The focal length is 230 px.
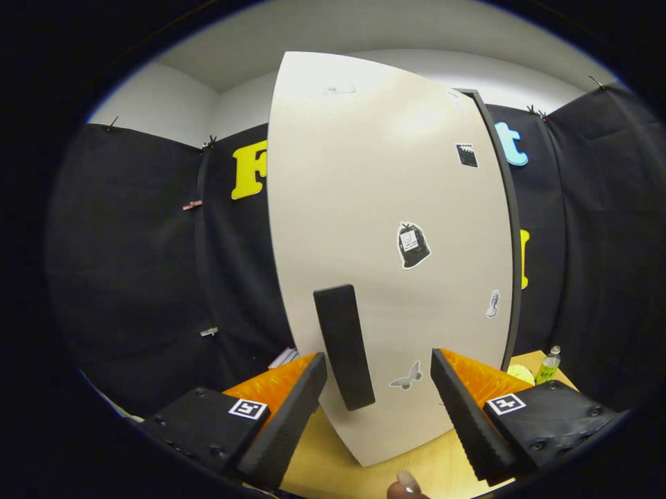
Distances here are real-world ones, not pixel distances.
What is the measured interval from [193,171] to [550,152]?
1.805 metres

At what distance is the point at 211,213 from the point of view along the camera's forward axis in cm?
97.4

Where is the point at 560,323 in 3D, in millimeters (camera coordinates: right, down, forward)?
(1020, 391, 589)

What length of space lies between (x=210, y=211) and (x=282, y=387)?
3.573 ft

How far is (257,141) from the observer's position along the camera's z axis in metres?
0.938

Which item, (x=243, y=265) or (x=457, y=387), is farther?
(x=243, y=265)

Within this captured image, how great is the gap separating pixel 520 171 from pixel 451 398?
41.79 inches

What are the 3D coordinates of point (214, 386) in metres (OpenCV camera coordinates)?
(-0.638, 0.745, 0.812)

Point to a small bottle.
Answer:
(550,365)

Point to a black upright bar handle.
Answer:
[343,347]

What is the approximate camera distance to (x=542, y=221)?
65.7cm

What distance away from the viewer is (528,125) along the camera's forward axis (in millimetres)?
614

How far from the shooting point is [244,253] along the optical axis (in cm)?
94.9

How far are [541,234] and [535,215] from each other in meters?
0.099

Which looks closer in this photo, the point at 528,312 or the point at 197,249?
the point at 528,312

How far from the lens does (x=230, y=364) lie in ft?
2.991

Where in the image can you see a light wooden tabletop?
[427,464]

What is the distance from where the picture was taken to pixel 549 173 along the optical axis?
616 mm

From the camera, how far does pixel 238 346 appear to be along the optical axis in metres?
0.939

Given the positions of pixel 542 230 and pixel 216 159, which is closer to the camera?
pixel 542 230
